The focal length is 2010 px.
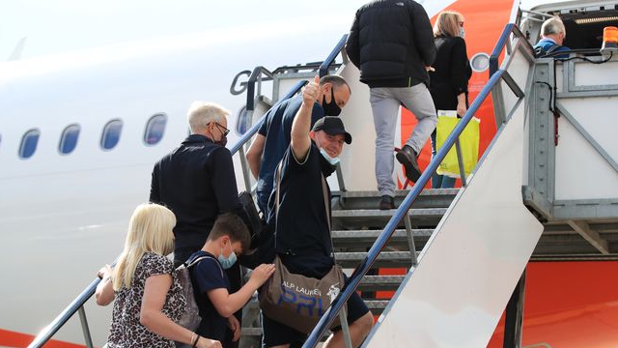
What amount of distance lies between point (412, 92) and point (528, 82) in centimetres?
110

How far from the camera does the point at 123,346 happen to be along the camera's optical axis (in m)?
7.84

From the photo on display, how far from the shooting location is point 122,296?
801 centimetres

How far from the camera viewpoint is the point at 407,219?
9224mm

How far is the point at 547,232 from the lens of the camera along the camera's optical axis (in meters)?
13.3

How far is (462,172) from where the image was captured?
10.1 m

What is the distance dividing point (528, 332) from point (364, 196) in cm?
369

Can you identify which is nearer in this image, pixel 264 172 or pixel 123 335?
pixel 123 335

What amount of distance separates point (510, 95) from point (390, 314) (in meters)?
3.56

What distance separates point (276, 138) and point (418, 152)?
4.46ft

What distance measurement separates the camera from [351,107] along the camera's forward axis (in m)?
14.0

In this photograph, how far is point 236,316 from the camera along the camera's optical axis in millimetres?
9064

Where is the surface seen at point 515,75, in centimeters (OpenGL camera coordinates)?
(122, 58, -1185)

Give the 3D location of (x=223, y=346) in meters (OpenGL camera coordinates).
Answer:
(-0.37, -0.74, -8.59)

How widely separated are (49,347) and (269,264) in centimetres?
956

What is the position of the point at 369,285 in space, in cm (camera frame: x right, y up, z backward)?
(32, -59, -1055)

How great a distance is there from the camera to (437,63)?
13.1 m

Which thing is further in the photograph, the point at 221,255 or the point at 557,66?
the point at 557,66

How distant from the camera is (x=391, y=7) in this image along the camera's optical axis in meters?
11.4

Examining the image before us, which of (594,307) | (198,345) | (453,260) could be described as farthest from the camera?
(594,307)

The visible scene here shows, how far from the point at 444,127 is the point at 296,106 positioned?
271 cm

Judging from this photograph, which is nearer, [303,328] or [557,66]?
[303,328]

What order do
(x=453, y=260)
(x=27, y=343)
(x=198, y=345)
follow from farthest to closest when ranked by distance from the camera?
(x=27, y=343) → (x=453, y=260) → (x=198, y=345)
